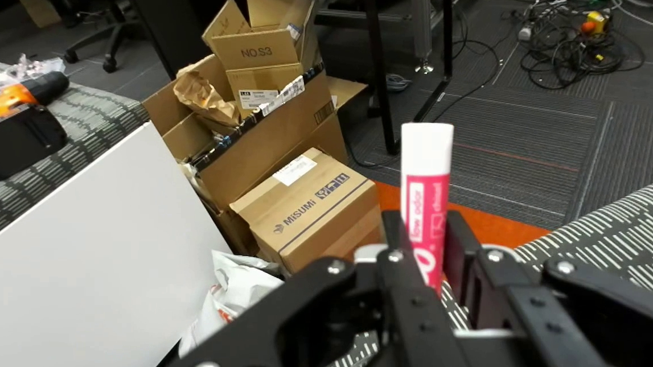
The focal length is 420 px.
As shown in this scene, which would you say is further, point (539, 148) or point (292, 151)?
point (539, 148)

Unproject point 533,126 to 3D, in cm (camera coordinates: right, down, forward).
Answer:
(64.2, -17.6, 127.3)

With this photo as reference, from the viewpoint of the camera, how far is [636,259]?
0.326m

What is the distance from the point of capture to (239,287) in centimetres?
78.5

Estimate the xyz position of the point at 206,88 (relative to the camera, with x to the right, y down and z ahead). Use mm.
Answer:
(-332, -263, 1180)

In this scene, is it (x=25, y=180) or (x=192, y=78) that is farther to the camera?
(x=192, y=78)

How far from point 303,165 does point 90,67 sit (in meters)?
1.813

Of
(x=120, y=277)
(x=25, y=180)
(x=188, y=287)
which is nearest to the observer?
(x=25, y=180)

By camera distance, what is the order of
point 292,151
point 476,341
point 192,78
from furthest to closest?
point 192,78 → point 292,151 → point 476,341

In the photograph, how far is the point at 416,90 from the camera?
5.046ft

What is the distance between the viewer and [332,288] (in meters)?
0.111

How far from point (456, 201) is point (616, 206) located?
779 millimetres

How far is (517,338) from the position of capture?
9.0cm

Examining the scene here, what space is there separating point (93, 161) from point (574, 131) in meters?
1.239

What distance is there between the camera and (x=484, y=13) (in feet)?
6.087

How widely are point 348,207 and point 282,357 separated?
853 millimetres

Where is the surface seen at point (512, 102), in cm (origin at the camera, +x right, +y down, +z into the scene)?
(62.1, -27.0, 137.6)

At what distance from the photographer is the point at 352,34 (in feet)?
6.335

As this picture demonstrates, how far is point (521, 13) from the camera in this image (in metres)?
1.789

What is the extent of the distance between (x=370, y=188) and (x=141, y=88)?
4.862 ft

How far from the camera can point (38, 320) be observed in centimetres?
68.3

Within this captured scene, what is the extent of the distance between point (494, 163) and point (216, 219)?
31.26 inches

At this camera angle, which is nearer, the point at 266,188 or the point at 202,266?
the point at 202,266
